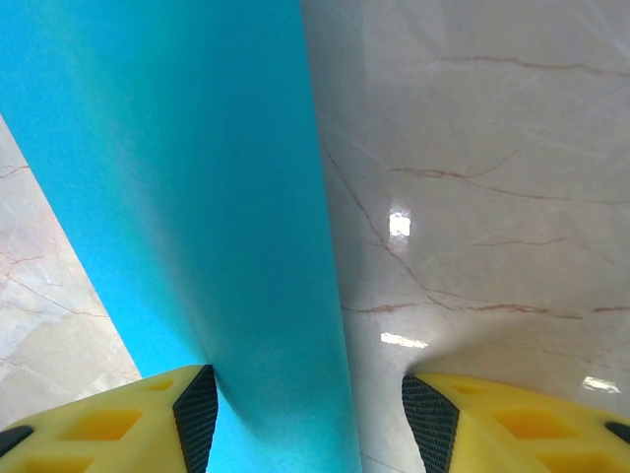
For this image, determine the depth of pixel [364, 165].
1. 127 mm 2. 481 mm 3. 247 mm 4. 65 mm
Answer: 4
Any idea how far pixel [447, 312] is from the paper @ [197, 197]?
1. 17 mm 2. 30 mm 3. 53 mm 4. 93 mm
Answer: 3
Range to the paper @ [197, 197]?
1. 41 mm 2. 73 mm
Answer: 2
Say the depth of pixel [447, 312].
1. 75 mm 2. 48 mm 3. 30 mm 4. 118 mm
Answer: 1
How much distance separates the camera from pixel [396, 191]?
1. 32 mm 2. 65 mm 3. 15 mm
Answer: 2
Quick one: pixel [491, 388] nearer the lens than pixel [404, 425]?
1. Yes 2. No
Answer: 1
